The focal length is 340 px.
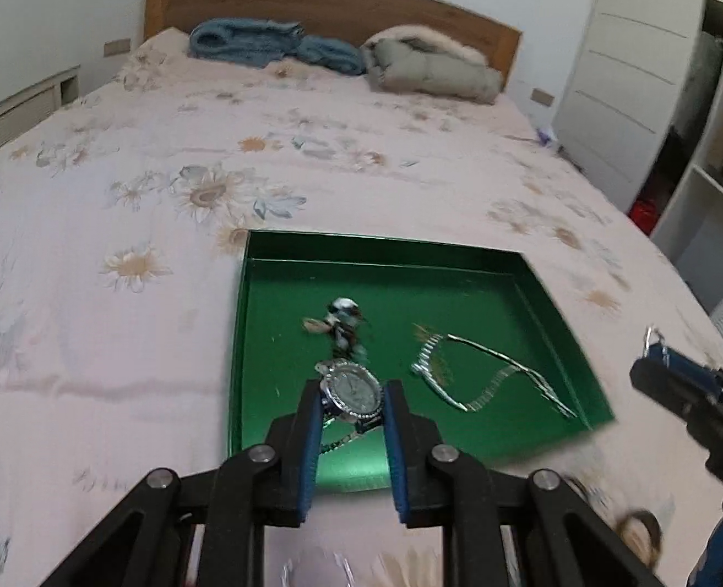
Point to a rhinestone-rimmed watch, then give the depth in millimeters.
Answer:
(351,390), 114 millimeters

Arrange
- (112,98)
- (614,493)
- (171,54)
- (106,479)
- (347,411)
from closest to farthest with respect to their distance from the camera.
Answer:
(347,411) → (106,479) → (614,493) → (112,98) → (171,54)

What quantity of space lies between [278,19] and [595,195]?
4.803 ft

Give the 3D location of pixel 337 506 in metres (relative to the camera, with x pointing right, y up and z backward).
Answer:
(-0.014, -0.126, -0.172)

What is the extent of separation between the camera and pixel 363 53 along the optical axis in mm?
1100

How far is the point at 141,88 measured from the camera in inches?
31.09

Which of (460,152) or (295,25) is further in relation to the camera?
(295,25)

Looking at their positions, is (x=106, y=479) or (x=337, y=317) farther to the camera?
(x=337, y=317)

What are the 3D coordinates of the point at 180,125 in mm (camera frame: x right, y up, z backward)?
(-372, 351, -568)

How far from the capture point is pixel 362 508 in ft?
0.57

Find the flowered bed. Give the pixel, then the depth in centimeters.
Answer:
(138, 193), 37.0 centimeters

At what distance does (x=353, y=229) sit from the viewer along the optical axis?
386 mm

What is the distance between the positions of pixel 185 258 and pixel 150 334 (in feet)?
0.31

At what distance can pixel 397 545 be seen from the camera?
15.9 centimetres

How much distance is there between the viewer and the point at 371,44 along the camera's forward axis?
42.30 inches

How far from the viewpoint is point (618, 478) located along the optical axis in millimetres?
206

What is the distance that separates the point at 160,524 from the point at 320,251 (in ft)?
0.92

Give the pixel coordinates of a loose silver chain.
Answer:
(480, 375)

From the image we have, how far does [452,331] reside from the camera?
29.7 cm

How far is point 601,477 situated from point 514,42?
1.93 meters

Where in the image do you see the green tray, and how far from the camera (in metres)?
[551, 308], 0.314 metres
